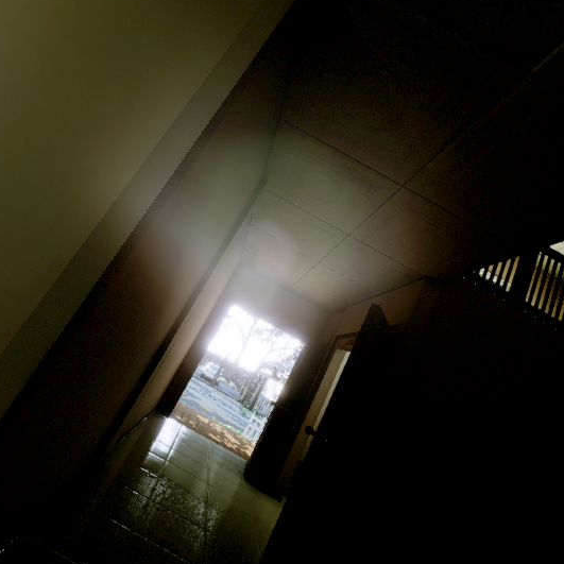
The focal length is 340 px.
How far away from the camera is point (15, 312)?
0.92 m

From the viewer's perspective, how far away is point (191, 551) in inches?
89.2

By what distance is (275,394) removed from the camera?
29.3m

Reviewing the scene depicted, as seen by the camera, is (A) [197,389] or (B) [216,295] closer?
(B) [216,295]

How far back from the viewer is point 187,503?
9.49 feet

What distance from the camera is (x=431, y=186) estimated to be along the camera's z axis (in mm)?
2343

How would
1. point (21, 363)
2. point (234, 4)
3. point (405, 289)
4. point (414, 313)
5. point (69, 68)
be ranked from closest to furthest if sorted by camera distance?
1. point (21, 363)
2. point (69, 68)
3. point (234, 4)
4. point (414, 313)
5. point (405, 289)

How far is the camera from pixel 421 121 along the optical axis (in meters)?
1.94

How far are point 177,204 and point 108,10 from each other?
2.43 ft

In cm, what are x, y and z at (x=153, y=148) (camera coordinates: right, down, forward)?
(-43, -45, 110)

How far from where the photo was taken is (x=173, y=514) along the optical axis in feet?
8.50

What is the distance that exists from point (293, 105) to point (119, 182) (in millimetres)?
1568

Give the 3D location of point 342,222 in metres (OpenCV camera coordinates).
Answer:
(0.57, -0.57, 3.27)

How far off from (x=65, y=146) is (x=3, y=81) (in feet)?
1.04

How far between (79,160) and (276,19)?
94cm

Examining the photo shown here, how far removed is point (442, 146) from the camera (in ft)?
6.63

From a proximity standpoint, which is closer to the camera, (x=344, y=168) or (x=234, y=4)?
(x=234, y=4)

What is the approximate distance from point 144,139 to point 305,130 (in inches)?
60.8

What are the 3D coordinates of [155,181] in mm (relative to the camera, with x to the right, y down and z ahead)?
(-415, -331, 1080)

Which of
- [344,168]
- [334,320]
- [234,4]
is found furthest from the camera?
[334,320]

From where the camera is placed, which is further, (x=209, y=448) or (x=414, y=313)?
(x=209, y=448)

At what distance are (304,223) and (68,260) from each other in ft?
9.36

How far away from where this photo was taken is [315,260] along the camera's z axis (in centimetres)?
438
